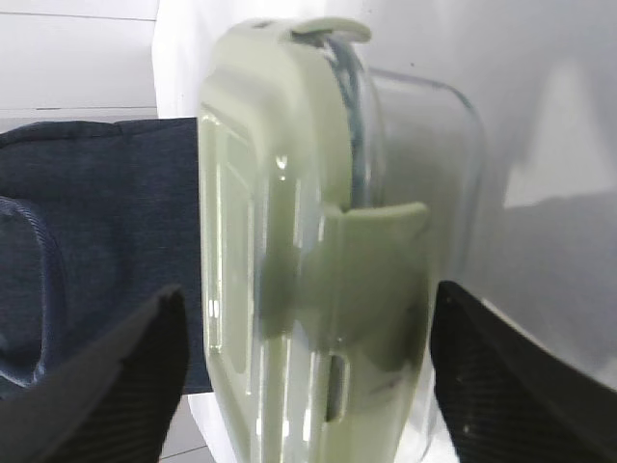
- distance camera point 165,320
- Approx. 4.0 inches.
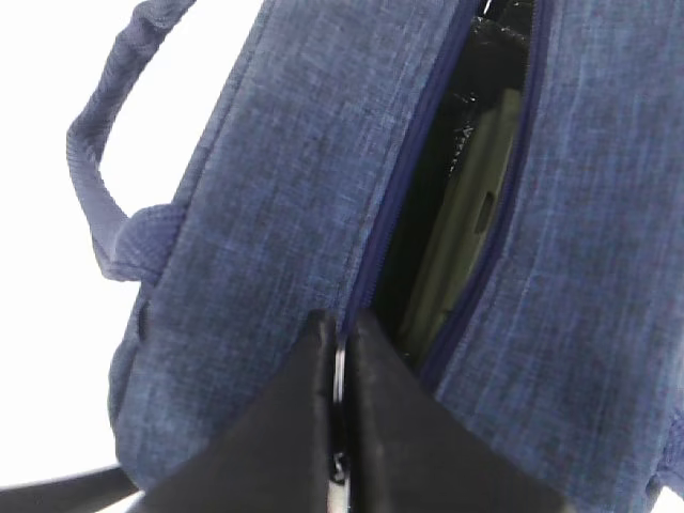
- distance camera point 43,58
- Approx. 17.0 inches.
